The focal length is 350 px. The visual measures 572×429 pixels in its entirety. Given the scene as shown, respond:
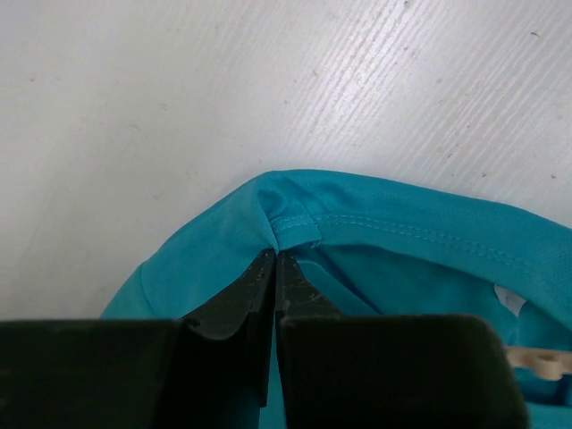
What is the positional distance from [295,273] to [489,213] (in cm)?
9.5

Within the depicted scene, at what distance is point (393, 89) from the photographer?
0.155m

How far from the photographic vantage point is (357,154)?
16.3 centimetres

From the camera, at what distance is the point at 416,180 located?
0.524 feet

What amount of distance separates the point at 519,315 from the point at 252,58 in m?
0.169

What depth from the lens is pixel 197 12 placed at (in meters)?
0.165

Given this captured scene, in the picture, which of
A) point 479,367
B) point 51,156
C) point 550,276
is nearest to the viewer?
point 479,367

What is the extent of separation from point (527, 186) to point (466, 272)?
46 millimetres

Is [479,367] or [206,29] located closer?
[479,367]

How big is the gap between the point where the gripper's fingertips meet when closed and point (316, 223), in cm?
2.6

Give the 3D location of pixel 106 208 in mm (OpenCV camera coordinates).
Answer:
(-100, -6, 191)

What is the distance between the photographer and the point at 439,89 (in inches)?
5.98

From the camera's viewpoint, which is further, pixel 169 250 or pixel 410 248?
pixel 169 250

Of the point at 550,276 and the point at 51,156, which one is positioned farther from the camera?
the point at 51,156

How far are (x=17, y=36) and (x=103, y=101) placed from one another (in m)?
0.059

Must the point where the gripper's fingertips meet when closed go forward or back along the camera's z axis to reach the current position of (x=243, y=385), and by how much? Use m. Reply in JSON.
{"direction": "back", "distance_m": 0.084}

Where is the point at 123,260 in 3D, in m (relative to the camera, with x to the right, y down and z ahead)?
(-0.092, 0.023, 0.194)

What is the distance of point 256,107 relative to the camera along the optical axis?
16.8 cm

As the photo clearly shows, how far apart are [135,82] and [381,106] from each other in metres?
0.123

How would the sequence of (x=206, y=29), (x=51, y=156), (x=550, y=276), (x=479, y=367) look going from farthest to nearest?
(x=51, y=156) > (x=206, y=29) > (x=550, y=276) > (x=479, y=367)

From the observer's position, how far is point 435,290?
0.160m

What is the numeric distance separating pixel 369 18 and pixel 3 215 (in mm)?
227

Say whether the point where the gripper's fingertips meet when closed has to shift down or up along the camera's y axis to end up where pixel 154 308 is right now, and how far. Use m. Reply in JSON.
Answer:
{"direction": "down", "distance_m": 0.030}

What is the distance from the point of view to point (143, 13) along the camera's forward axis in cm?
17.0

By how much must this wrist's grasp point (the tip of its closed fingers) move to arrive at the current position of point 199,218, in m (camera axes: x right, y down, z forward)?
(-0.039, -0.017, 0.027)

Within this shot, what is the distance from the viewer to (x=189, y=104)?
0.568ft

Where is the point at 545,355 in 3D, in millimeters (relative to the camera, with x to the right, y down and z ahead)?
(103, 54, 138)
